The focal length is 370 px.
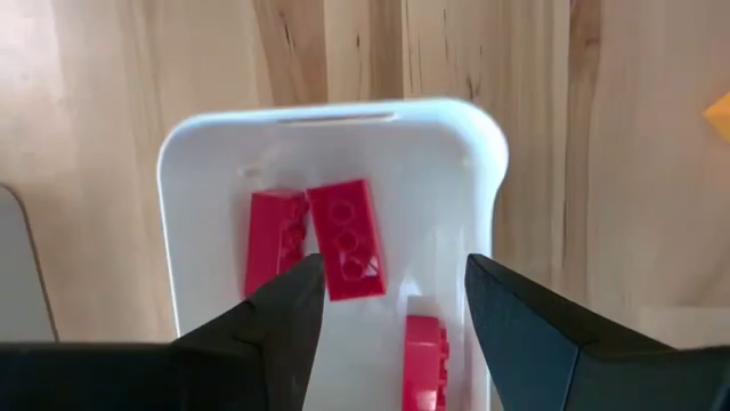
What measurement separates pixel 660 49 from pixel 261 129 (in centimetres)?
22.5

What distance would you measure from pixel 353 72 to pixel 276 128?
57mm

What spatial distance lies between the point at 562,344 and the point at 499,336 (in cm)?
2.3

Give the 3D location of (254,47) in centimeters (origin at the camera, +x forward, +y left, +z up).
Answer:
(22.1, 6.8, 9.7)

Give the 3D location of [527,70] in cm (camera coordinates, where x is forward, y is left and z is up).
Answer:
(20.3, -8.8, 7.7)

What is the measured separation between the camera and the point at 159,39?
22.9 centimetres

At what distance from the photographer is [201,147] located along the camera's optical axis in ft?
0.54

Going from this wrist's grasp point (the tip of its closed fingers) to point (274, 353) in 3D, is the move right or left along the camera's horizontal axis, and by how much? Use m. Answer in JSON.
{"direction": "left", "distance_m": 0.025}

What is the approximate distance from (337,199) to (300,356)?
0.425 ft

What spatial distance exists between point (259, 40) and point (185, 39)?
0.159 feet

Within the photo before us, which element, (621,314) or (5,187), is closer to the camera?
(621,314)

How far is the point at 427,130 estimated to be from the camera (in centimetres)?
21.2

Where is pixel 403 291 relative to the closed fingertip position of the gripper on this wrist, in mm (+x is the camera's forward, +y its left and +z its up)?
(119, -12, -32)

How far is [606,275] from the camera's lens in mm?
214

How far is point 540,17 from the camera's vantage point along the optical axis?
19.8 cm

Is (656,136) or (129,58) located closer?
(656,136)

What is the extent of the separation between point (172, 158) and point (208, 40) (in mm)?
110

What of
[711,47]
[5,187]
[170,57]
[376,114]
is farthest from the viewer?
[5,187]

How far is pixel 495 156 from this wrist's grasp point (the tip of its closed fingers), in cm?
6.9

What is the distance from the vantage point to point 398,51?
0.692ft

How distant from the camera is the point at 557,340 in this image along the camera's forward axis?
0.215 ft

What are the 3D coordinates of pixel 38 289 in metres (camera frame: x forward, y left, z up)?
(0.264, 0.238, -0.058)

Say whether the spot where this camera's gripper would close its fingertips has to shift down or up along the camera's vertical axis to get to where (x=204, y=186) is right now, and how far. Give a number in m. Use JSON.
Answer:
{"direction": "up", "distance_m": 0.030}

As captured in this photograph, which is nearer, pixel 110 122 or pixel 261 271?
pixel 261 271

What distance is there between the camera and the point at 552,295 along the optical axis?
80 millimetres

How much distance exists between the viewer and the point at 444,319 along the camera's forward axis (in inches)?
8.97

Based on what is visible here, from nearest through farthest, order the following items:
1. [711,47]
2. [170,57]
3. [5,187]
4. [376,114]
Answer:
[376,114], [711,47], [170,57], [5,187]
